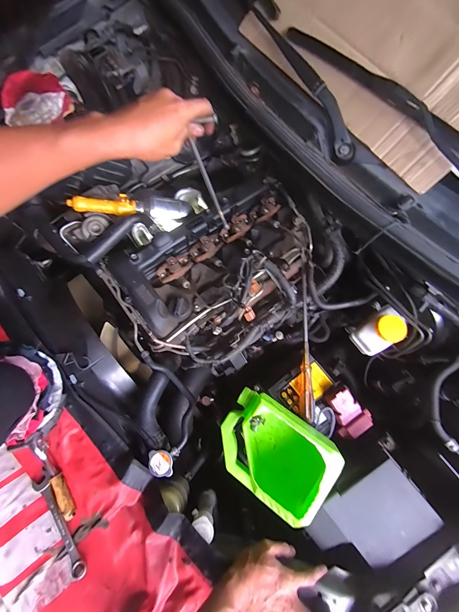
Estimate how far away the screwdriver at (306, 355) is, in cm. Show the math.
Opposite edges: (302, 271), (309, 424)
Actual size parallel to the image plane: about 34.0 cm
Size in the image = sqrt((309 - 302)^2 + (424 - 271)^2) = 153 px
Focal length: about 270 px
Distance = focal length * actual size / size in the image = 270 * 34.0 / 153 = 60.0 cm
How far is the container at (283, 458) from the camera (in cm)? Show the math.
Opposite edges: (223, 421), (328, 495)
Actual size parallel to the image plane: about 25.3 cm
Size in the image = sqrt((328 - 223)^2 + (495 - 421)^2) = 128 px
Distance = focal length * actual size / size in the image = 270 * 25.3 / 128 = 53.4 cm
